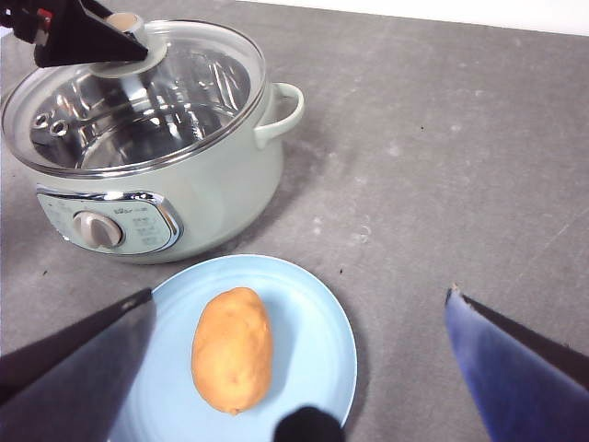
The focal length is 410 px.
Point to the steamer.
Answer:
(213, 184)

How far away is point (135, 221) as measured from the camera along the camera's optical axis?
0.339 m

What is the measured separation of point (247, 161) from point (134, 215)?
10.4 cm

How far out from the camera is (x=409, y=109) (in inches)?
21.71

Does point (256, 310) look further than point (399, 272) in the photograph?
No

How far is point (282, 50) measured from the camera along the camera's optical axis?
2.206ft

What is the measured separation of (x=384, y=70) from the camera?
0.613m

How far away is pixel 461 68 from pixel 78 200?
529 millimetres

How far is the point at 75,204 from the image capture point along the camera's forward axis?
33.1 cm

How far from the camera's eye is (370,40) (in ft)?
2.197

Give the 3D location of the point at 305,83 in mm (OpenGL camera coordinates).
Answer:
(5, 200, -608)

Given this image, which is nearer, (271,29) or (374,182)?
(374,182)

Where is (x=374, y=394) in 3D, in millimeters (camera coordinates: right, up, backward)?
(12, -29, -69)

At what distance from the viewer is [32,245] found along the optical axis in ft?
1.476

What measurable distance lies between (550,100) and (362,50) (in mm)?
279

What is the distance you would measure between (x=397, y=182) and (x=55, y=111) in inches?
14.19

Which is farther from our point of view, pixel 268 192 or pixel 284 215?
pixel 284 215

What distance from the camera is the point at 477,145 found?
1.629 ft
